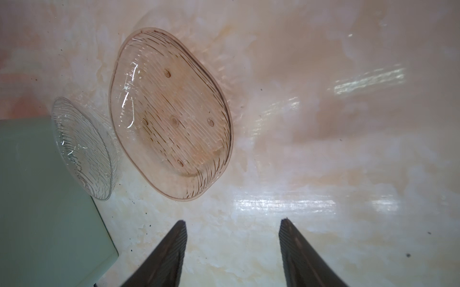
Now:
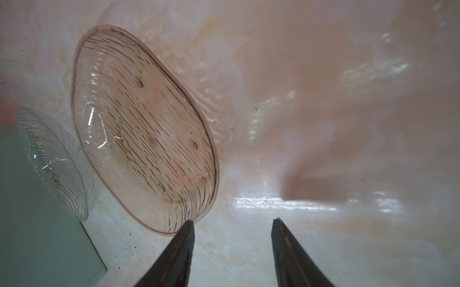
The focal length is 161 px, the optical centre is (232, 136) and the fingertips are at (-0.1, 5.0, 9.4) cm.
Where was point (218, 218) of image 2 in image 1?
[228, 186]
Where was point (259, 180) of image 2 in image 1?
[264, 148]
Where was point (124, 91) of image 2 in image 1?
[154, 81]
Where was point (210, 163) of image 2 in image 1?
[225, 137]
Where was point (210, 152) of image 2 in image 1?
[225, 128]
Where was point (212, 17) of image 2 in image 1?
[230, 21]
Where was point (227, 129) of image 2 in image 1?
[239, 108]
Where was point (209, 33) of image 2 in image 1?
[227, 34]
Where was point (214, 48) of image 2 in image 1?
[230, 45]
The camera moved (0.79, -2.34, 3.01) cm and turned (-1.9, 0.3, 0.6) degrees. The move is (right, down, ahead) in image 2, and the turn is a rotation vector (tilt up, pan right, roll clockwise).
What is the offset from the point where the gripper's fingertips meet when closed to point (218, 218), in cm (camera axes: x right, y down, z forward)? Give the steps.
In image 1: (228, 186)
Lens distortion: small
Without the rotation = (228, 186) rotated by (1.9, -0.3, -0.6) degrees = (228, 180)
Shift in y = 180 − 218 = -38 px
Pixels from centre = 180 − 136 = 44 px
Depth = (focal length × move down − pixels from centre × move ahead) / shift = (161 × (-2.34) − 44 × 3.01) / (-38) = (-376.74 − 132.44) / (-38) = -509.18 / (-38) = 13.4 cm
Right of the camera ≈ -1.2 cm
Down from the camera ≈ 6.4 cm
From the fingertips = (right, down, depth) − fingertips = (-1.2, 6.4, 13.4) − (-0.1, 5.0, 9.4) = (-1.1, 1.4, 4.0) cm
Would the fingertips close on that exact spot? no
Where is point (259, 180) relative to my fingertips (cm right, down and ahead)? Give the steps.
In image 1: (264, 148)
Lens distortion: small
Without the rotation = (264, 148) rotated by (1.9, -0.3, -0.6) degrees = (263, 142)
Shift in y = 142 − 180 = -38 px
Pixels from centre = 142 − 136 = 6 px
Depth = (focal length × move down − pixels from centre × move ahead) / shift = (161 × (-2.34) − 6 × 3.01) / (-38) = (-376.74 − 18.06) / (-38) = -394.8 / (-38) = 10.4 cm
Right of the camera = (x − centre x) × depth / focal length = (259 − 232) × 10.4 / 161 = 1.7 cm
Down from the camera = (y − centre y) × depth / focal length = (180 − 136) × 10.4 / 161 = 2.8 cm
From the fingertips = (right, down, depth) − fingertips = (1.7, 2.8, 10.4) − (-0.1, 5.0, 9.4) = (1.8, -2.2, 1.0) cm
Would the fingertips close on that exact spot? no
